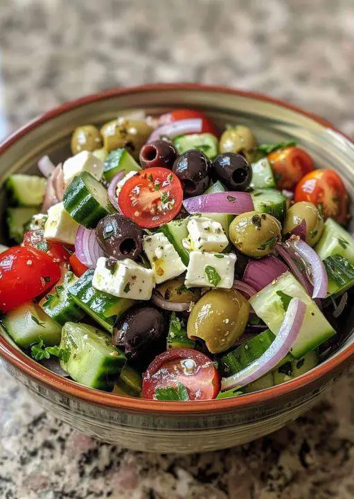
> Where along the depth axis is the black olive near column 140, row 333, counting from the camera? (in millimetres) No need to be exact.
360mm
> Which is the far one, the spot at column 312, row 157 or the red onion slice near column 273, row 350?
the spot at column 312, row 157
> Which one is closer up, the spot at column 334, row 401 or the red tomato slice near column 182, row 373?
the red tomato slice near column 182, row 373
